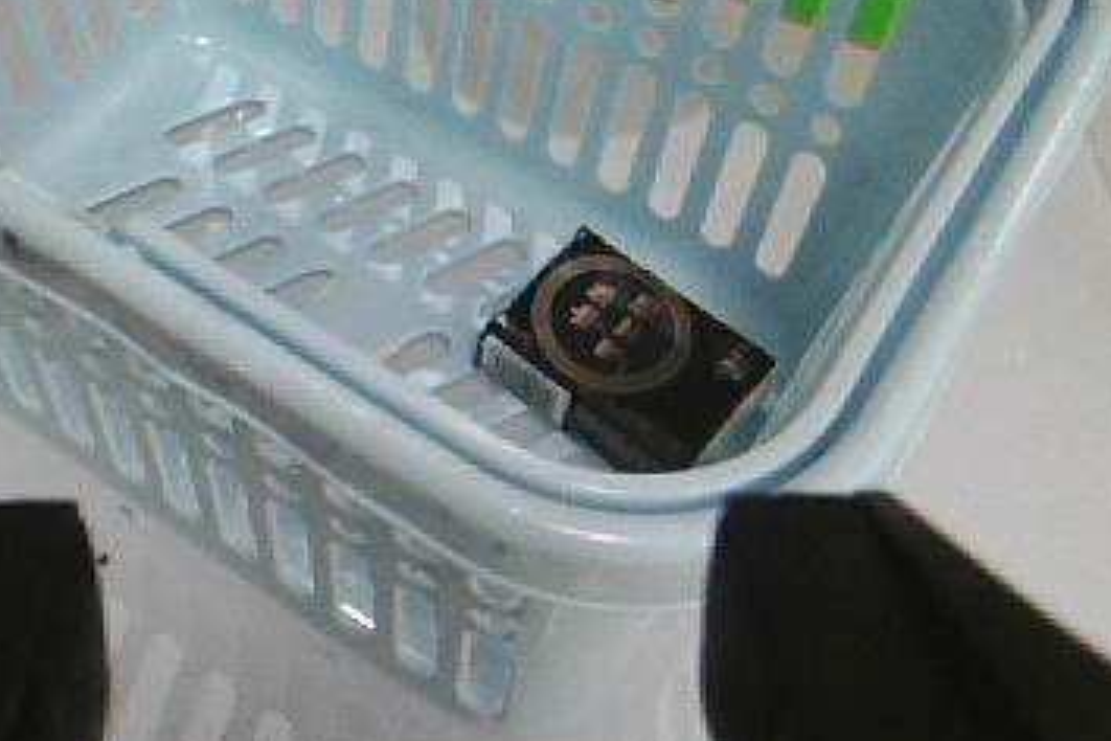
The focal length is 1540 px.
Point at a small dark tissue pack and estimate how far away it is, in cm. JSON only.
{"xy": [604, 350], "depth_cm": 45.6}
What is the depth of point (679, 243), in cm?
49.7
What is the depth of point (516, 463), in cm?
26.0
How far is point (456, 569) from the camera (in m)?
0.331
